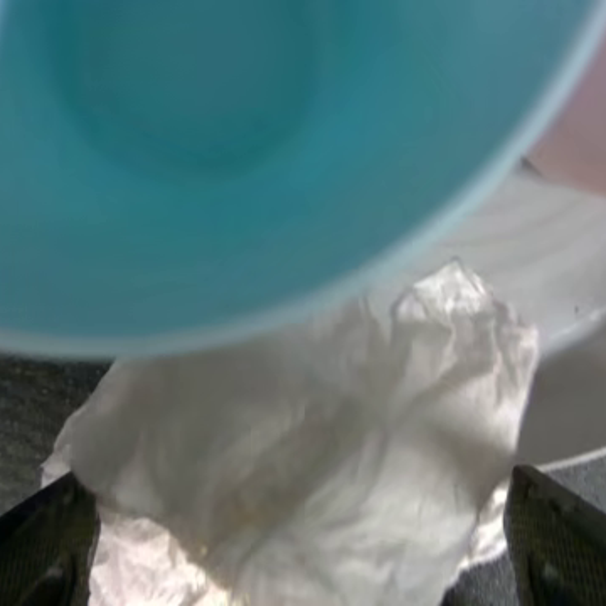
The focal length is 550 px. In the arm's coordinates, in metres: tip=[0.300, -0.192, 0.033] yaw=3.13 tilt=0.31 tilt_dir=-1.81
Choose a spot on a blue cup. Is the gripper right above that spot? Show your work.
Blue cup: pixel (160, 159)
Going straight down, the gripper lands at: (300, 497)
Gap right in the image ~ -0.029 m
Gap up in the image ~ 0.061 m
Image right, in the arm's axes = (cos(yaw), sin(yaw)) = (cos(3.13), sin(3.13)) = (-1.000, 0.012)
Image up, in the arm's axes = (-sin(yaw), cos(yaw)) = (-0.012, -1.000)
Move = gap right * image right + gap up * image up = -0.029 * (-1.000, 0.012) + 0.061 * (-0.012, -1.000) = (0.028, -0.061) m
Goal = tip + move = (0.300, -0.192) + (0.028, -0.061) = (0.328, -0.253) m
Length of the move = sqrt(0.028**2 + (-0.061)**2) = 0.067 m
Lined up (within 0.02 m)? 0.067 >= 0.02, so no
